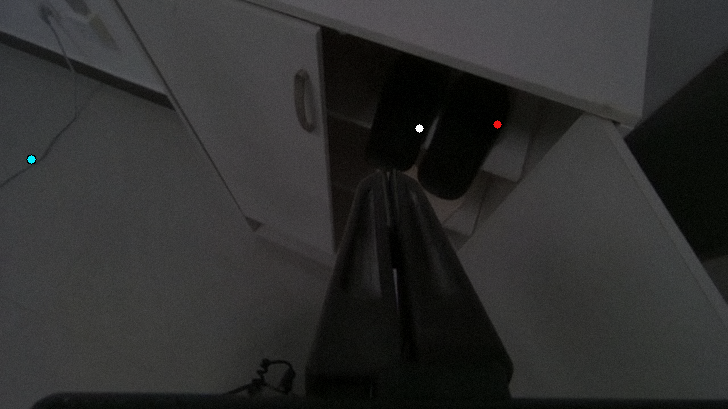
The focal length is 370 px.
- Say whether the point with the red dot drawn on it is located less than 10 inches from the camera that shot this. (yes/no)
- no
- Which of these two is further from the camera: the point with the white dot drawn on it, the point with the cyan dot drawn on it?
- The point with the cyan dot drawn on it is more distant.
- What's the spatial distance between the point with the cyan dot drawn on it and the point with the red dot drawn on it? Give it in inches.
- The distance is about 56.9 inches.
